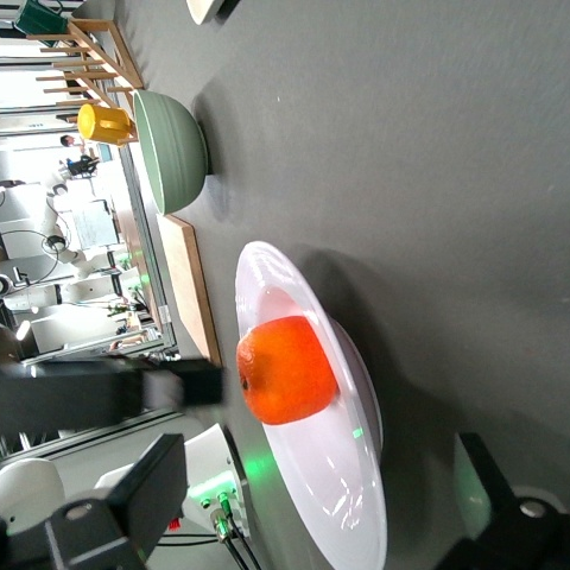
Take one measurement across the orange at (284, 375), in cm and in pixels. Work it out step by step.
Actual span ≈ 6.2 cm
Opposite edges: (264, 323), (301, 418)
Span in the image = sqrt((301 - 264)^2 + (418 - 323)^2) = 102 px
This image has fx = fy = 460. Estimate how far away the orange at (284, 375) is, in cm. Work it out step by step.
Distance = focal length * actual span / span in the image = 460 * 6.2 / 102 = 28.0 cm
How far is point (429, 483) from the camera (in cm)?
23.1
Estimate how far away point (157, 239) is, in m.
1.171
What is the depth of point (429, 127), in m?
0.174
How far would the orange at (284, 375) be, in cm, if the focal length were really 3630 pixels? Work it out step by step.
Distance = focal length * actual span / span in the image = 3630 * 6.2 / 102 = 220.6 cm
